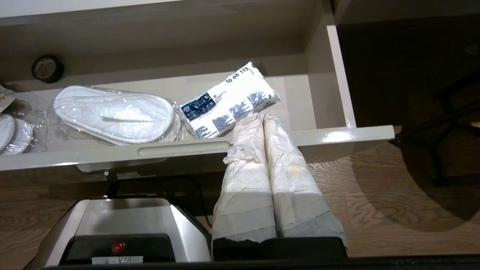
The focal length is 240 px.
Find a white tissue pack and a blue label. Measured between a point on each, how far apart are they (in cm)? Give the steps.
White tissue pack: pixel (244, 95), depth ≈ 50.8 cm
Blue label: pixel (195, 108), depth ≈ 49.9 cm
Gap in the image plane ≈ 10.3 cm
Depth gap = 50.8 − 49.9 = 0.9 cm
Straight-line distance = √(gap in the image plane² + depth gap²) = √(10.3² + 0.9²) = 10.3 cm
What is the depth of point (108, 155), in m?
0.341
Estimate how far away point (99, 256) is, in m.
0.598
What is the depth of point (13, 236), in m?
0.852
